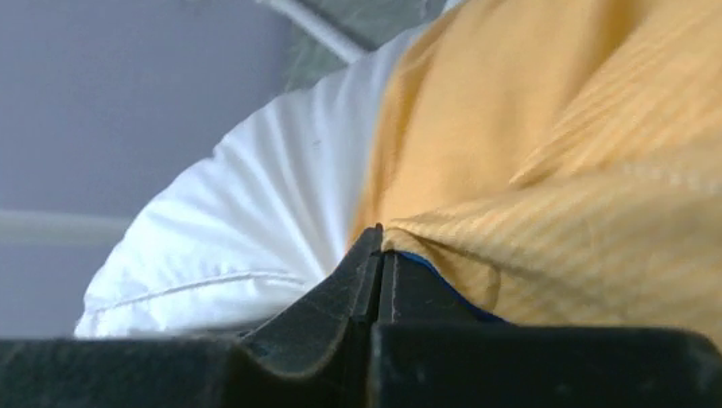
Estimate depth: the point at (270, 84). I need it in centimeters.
89.2
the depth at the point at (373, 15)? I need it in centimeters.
72.5
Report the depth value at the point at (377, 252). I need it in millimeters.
123
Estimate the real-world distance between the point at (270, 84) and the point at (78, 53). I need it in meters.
0.263
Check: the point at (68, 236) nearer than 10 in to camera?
No.
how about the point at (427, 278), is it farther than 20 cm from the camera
No.
